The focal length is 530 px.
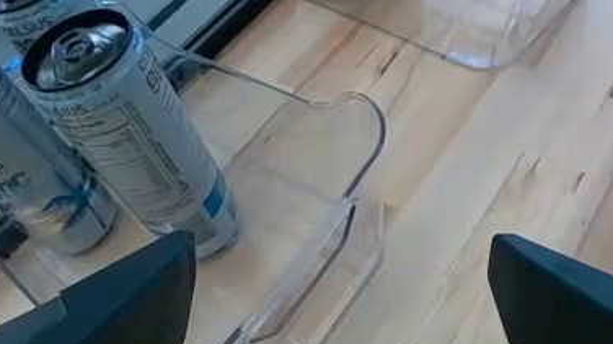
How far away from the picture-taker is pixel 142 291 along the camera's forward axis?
79 mm

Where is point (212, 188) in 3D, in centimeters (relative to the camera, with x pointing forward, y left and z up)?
(31.3, 5.6, -1.0)

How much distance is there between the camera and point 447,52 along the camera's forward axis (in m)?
0.411

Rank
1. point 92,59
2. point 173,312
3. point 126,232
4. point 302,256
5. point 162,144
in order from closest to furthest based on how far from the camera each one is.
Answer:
point 173,312 < point 92,59 < point 162,144 < point 302,256 < point 126,232

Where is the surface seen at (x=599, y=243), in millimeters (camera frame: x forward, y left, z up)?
(297, -164, -40)

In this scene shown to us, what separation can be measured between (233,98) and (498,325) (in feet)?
0.861

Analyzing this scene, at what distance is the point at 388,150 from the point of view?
368 mm

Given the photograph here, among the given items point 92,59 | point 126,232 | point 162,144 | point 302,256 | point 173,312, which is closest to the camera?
point 173,312

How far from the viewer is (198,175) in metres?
0.298

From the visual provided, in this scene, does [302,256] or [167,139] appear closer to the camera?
[167,139]

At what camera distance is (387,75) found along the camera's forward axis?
41.1cm

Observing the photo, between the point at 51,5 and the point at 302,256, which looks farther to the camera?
the point at 302,256

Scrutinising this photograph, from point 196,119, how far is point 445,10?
210 mm

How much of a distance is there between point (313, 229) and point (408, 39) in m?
0.186

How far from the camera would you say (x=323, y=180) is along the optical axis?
0.365m

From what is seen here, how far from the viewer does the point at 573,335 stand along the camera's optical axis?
0.262ft

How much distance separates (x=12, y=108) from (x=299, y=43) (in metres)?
0.244

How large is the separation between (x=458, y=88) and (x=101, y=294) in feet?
1.152

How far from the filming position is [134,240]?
36.7cm

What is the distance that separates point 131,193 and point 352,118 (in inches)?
7.04

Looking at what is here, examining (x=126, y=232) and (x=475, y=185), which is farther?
(x=126, y=232)

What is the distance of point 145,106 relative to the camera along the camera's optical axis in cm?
25.1

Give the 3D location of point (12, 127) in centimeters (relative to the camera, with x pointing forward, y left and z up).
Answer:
(28.4, 16.2, 2.4)
